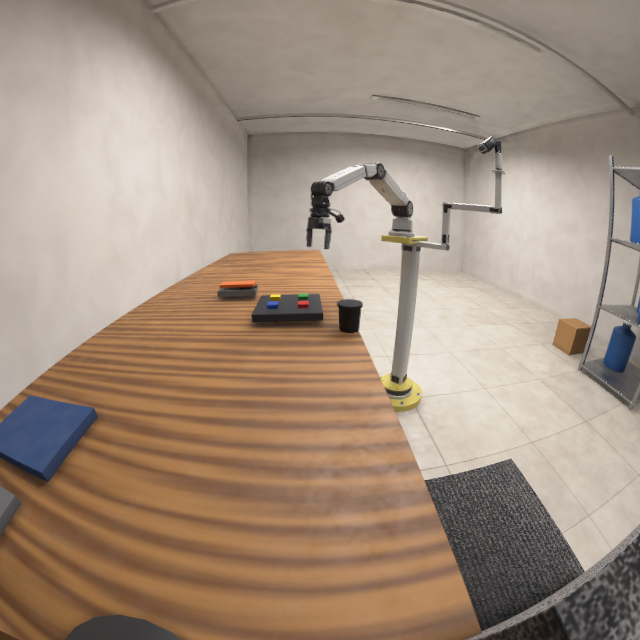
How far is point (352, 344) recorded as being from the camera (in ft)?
2.636

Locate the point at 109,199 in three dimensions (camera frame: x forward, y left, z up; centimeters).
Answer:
(126.6, 126.4, 72.4)

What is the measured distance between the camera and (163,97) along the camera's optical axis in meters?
1.594

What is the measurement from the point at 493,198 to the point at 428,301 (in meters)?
2.973

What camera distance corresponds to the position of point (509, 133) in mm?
3535

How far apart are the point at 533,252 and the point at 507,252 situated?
2.375ft

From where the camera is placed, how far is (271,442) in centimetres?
44.3

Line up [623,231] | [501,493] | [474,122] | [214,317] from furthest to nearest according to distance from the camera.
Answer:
1. [474,122]
2. [623,231]
3. [214,317]
4. [501,493]

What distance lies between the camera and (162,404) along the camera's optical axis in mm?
519

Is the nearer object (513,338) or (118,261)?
(118,261)

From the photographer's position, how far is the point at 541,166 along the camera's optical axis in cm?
305.6

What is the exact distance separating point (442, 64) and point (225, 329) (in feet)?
11.272

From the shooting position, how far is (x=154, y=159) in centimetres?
171.2

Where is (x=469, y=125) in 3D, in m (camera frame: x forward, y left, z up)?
(3.685, -2.636, 3.429)

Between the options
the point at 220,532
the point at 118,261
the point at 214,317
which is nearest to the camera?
the point at 220,532

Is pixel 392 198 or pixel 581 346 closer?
pixel 392 198

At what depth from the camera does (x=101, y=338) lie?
2.707ft

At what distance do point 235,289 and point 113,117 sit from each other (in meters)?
1.425

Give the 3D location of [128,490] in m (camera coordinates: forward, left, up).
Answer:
(0.306, 0.291, -0.259)

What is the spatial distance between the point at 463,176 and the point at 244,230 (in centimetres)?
504.2

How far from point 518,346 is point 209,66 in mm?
4463

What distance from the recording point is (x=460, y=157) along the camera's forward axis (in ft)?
17.145

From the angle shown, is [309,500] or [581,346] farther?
[581,346]
